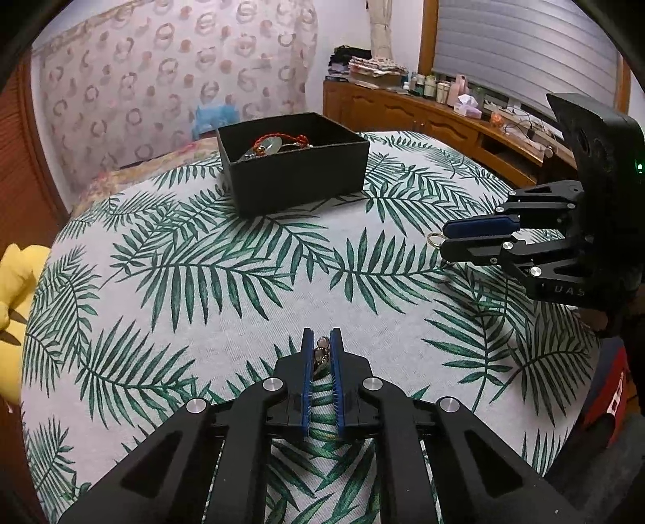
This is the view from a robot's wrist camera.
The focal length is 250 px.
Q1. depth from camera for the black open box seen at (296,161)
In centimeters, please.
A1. 18.7 centimeters

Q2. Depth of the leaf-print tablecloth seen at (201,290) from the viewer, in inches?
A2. 6.3 inches

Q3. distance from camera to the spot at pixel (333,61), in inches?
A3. 61.4 inches

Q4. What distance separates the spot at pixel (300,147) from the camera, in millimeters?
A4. 242 millimeters

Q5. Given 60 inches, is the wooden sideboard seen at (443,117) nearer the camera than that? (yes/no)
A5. Yes

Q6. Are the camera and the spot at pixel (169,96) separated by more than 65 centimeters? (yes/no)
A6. Yes

